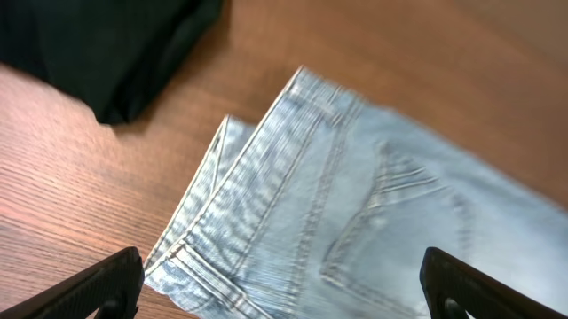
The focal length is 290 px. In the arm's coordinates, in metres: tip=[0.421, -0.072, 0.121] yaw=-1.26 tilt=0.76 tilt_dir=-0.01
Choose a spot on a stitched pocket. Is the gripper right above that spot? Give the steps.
Stitched pocket: at (413, 217)
Where the gripper would land: (232, 247)
Gap right in the picture ≈ 0.167 m
Gap up in the picture ≈ 0.027 m
Picture right, in the arm's axes = (cos(yaw), sin(yaw)) = (cos(-1.26), sin(-1.26)) = (0.306, -0.952)
Picture up, in the arm's axes = (-sin(yaw), cos(yaw)) = (0.952, 0.306)
Move = gap right * picture right + gap up * picture up = 0.167 * (0.306, -0.952) + 0.027 * (0.952, 0.306) = (0.077, -0.151) m
New position = tip + move = (0.421, -0.072) + (0.077, -0.151) = (0.498, -0.223) m
Distance to move = sqrt(0.077^2 + (-0.151)^2) = 0.169 m
Lined up (within 0.02 m)? 0.169 >= 0.02, so no
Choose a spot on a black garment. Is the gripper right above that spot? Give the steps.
Black garment: at (105, 48)
Where the gripper would land: (232, 247)
Gap right in the picture ≈ -0.095 m
Gap up in the picture ≈ 0.126 m
Picture right, in the arm's axes = (cos(yaw), sin(yaw)) = (cos(-1.26), sin(-1.26)) = (0.306, -0.952)
Picture up, in the arm's axes = (-sin(yaw), cos(yaw)) = (0.952, 0.306)
Move = gap right * picture right + gap up * picture up = -0.095 * (0.306, -0.952) + 0.126 * (0.952, 0.306) = (0.091, 0.129) m
New position = tip + move = (0.421, -0.072) + (0.091, 0.129) = (0.512, 0.057) m
Distance to move = sqrt(0.091^2 + 0.129^2) = 0.158 m
Lined up (within 0.02 m)? 0.158 >= 0.02, so no
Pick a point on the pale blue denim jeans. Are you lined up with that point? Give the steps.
Pale blue denim jeans: at (330, 190)
Where the gripper would land: (232, 247)
Gap right in the picture ≈ 0.082 m
Gap up in the picture ≈ 0.048 m
Picture right, in the arm's axes = (cos(yaw), sin(yaw)) = (cos(-1.26), sin(-1.26)) = (0.306, -0.952)
Picture up, in the arm's axes = (-sin(yaw), cos(yaw)) = (0.952, 0.306)
Move = gap right * picture right + gap up * picture up = 0.082 * (0.306, -0.952) + 0.048 * (0.952, 0.306) = (0.071, -0.063) m
New position = tip + move = (0.421, -0.072) + (0.071, -0.063) = (0.492, -0.135) m
Distance to move = sqrt(0.071^2 + (-0.063)^2) = 0.095 m
Lined up (within 0.02 m)? 0.095 >= 0.02, so no
